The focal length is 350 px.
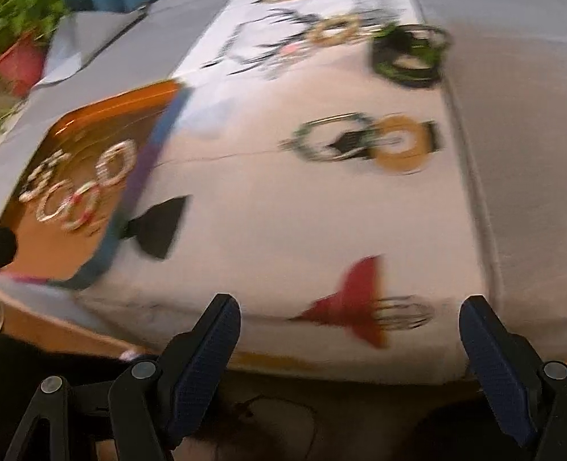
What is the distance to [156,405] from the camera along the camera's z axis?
2.79 inches

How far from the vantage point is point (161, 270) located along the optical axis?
0.230 meters

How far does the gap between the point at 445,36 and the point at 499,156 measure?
183mm

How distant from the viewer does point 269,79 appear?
32.4 cm

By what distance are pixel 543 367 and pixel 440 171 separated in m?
0.165

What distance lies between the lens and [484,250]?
170 mm

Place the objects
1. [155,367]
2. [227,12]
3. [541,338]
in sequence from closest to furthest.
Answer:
[155,367], [541,338], [227,12]

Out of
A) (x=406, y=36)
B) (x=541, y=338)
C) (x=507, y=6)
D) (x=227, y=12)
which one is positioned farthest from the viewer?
(x=227, y=12)

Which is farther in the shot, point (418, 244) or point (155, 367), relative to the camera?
point (418, 244)

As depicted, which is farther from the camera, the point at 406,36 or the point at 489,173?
the point at 406,36

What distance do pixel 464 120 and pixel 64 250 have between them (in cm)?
35.6

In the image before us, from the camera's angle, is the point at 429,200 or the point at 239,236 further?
the point at 239,236

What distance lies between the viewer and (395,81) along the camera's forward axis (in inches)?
10.35

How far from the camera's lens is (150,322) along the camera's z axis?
262 mm

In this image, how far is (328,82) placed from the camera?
0.295 m

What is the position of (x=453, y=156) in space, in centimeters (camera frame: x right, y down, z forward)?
(11.3, -4.9, 21.0)

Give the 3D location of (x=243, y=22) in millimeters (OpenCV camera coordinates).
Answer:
(-69, -297, 443)

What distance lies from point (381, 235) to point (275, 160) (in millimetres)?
102

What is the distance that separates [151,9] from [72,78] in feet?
0.862

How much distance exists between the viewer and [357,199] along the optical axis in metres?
0.214

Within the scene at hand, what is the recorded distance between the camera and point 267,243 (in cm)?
21.6

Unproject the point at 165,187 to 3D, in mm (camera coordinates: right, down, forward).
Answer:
(-98, -33, 277)

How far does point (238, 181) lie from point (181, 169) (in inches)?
2.42
